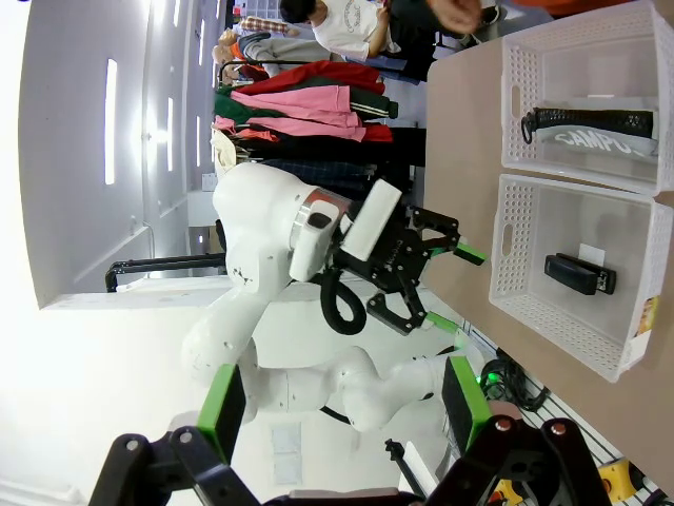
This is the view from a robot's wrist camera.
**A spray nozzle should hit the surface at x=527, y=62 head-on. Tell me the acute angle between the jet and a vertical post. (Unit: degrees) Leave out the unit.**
80

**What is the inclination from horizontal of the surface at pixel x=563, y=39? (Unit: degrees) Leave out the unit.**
79

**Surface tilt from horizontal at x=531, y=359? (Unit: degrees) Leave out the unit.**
0

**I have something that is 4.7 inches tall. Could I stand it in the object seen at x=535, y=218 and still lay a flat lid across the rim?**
no

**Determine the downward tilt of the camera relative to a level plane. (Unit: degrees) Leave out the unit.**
12

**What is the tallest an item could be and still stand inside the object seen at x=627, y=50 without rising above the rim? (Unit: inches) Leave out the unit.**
2.8

